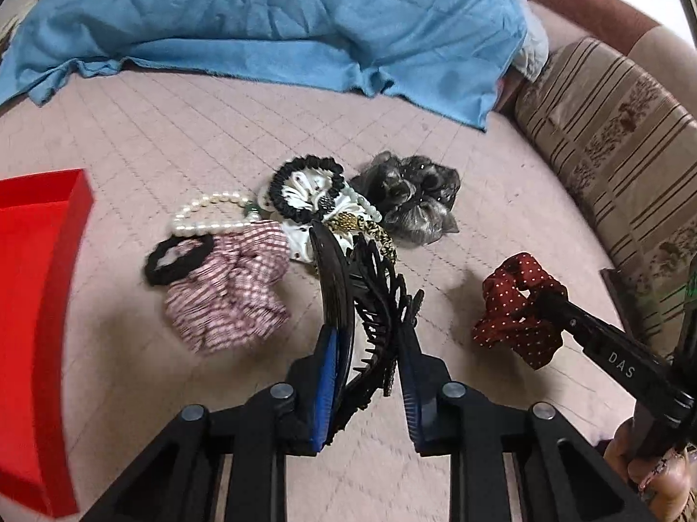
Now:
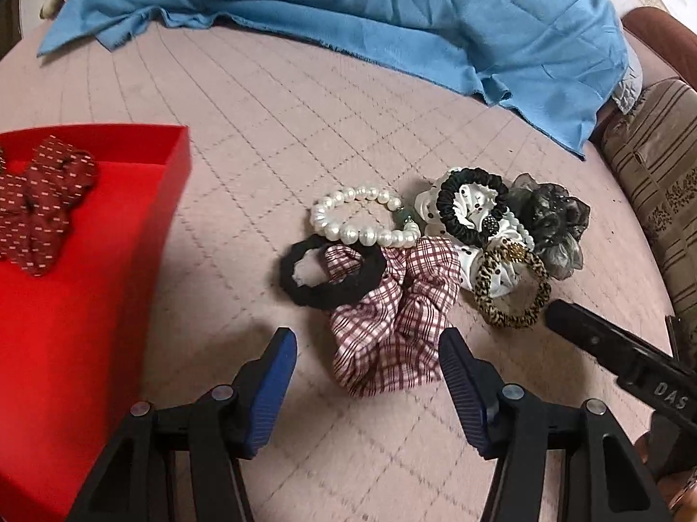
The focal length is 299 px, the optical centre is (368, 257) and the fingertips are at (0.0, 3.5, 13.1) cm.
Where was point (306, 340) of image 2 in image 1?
[162, 313]
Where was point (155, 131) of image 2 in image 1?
[59, 176]
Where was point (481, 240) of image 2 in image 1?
[314, 217]
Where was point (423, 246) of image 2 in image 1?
[249, 229]
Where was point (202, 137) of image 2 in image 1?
[102, 174]
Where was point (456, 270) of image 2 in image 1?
[282, 245]
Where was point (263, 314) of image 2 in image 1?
[137, 299]
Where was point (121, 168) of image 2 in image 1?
[37, 209]
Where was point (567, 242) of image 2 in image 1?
[429, 207]
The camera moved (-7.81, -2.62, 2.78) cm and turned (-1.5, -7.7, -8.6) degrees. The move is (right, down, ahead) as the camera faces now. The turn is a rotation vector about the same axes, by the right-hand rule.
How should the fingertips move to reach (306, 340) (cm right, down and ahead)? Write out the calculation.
In image 1: (162, 313)
Lens distortion: too large to triangulate
Estimated depth ≈ 14.1 cm
Right of the camera ≈ -3.1 cm
Down from the camera ≈ 4.1 cm
Offset = (right, down, depth) - fingertips = (-3.1, 4.1, 14.1) - (0.0, 3.5, 13.1) = (-3.1, 0.6, 1.0) cm
Between the fingers? maybe
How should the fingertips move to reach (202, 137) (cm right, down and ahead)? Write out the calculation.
In image 1: (102, 174)
Lens distortion: too large to triangulate
Estimated depth ≈ 17.6 cm
Right of the camera ≈ -11.8 cm
Down from the camera ≈ -8.6 cm
Offset = (right, down, depth) - fingertips = (-11.8, -8.6, 17.6) - (0.0, 3.5, 13.1) = (-11.8, -12.1, 4.5) cm
Between the fingers? no
